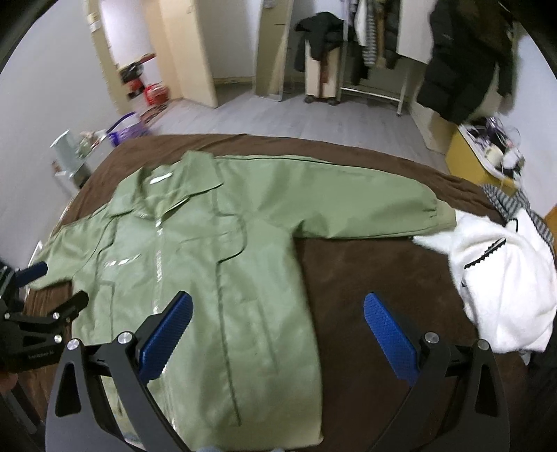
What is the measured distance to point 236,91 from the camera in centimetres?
186.1

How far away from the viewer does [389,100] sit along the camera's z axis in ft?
5.220

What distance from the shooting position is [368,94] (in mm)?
1440

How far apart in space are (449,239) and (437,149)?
131.1 cm

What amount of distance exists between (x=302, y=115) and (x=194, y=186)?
52.13 inches

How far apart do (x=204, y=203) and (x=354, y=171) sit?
0.341 meters

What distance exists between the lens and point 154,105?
2.019 metres

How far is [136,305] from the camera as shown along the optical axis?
1.096 feet

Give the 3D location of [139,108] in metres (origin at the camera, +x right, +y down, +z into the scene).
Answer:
(-1.865, -1.687, 2.112)

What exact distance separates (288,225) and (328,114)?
4.775 feet

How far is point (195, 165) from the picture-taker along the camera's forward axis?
48.0 cm

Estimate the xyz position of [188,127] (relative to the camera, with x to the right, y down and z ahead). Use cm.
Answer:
(-72.3, -86.8, 151.1)

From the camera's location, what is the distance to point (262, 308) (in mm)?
335

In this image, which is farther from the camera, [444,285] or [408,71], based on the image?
[408,71]

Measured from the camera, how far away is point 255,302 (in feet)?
1.118

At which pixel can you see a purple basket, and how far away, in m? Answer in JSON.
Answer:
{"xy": [125, 132], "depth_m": 1.150}

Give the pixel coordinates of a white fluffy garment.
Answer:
(502, 278)

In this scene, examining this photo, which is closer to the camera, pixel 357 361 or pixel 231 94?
pixel 357 361

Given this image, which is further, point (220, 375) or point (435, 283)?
point (435, 283)

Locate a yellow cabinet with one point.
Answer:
(470, 156)
